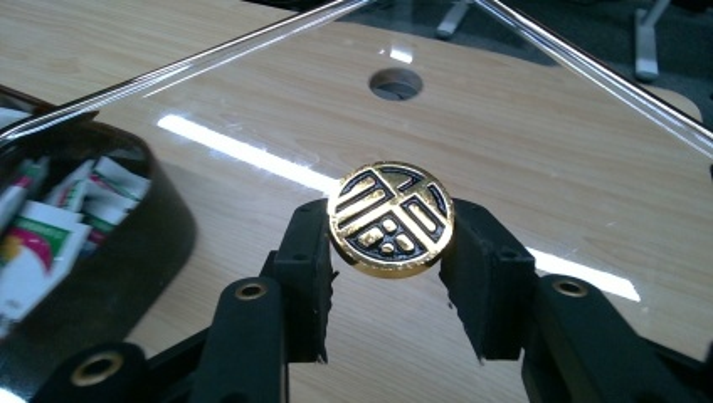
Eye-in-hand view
the depth at the knob?
Answer: ~9.3 cm
i need the depth for the spot at pixel (68, 79)
Answer: ~34.8 cm
Estimate the camera's range to the spot at pixel (614, 49).
Answer: ~141.9 cm
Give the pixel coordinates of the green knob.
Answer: I'd need a view that shows the green knob, and this one doesn't.
